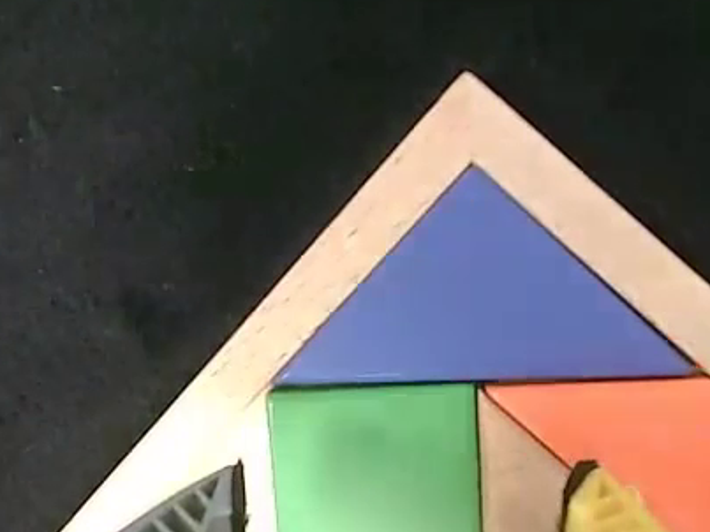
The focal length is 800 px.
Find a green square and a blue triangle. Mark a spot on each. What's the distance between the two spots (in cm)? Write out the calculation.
Green square: at (376, 483), depth ≈ 14.4 cm
Blue triangle: at (487, 289), depth ≈ 13.5 cm
Difference across the image ≈ 3.8 cm
Depth difference = 14.4 - 13.5 = 0.9 cm
Straight-line distance = sqrt(difference across the image^2 + depth difference^2) = sqrt(3.8^2 + 0.9^2) = 3.9 cm
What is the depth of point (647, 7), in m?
0.13
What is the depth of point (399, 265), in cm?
13.7
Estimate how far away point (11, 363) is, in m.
0.15
